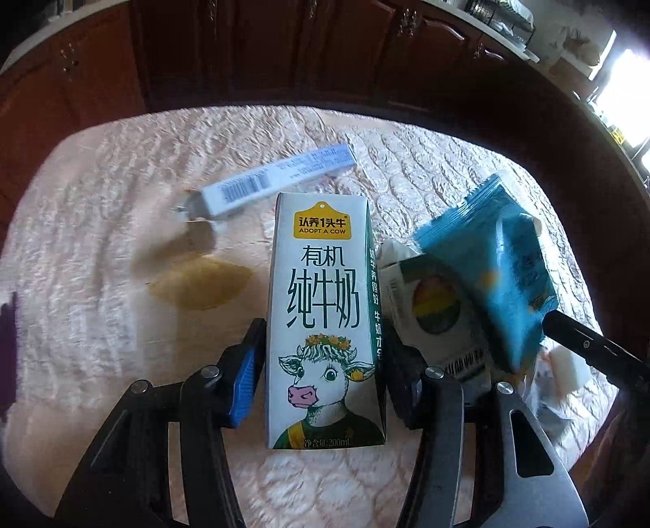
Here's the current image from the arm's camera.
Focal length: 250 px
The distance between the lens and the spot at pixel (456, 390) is 6.4 cm.
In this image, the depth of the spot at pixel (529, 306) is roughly 7.6 cm.
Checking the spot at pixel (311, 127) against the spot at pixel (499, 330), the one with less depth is the spot at pixel (499, 330).
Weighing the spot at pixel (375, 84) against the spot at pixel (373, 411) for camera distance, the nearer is the spot at pixel (373, 411).
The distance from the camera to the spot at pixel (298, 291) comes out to 10.1 cm.
